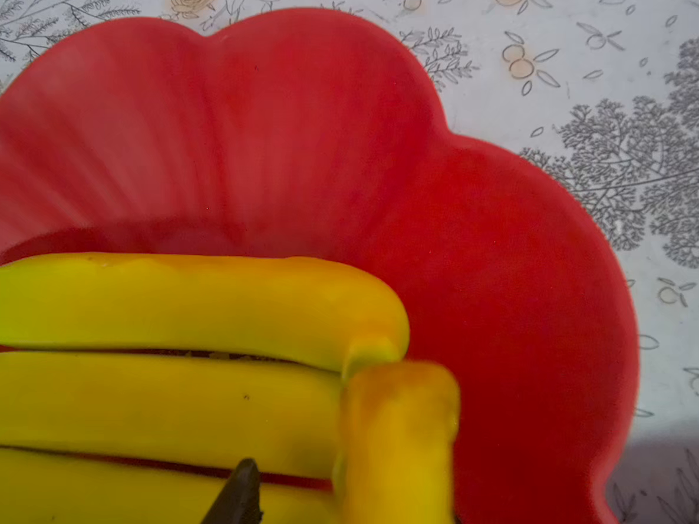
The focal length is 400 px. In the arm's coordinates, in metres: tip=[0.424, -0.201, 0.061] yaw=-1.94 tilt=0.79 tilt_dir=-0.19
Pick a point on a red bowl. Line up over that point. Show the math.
Red bowl: pixel (273, 128)
Spot straight below the gripper: (354, 448)
Offset right in the image ≈ -0.023 m
Offset up in the image ≈ 0.105 m
Image right, in the arm's axes = (cos(yaw), sin(yaw)) = (cos(-1.94), sin(-1.94)) = (-0.361, -0.933)
Image up, in the arm's axes = (-sin(yaw), cos(yaw)) = (0.933, -0.361)
Move = offset right × image right + offset up × image up = -0.023 × (-0.361, -0.933) + 0.105 × (0.933, -0.361) = (0.106, -0.016) m
New position = tip + move = (0.424, -0.201) + (0.106, -0.016) = (0.530, -0.217) m
Length of the move = √(0.106² + (-0.016)²) = 0.107 m
Already lined up (within 0.02 m)? 0.107 ≥ 0.02, so no
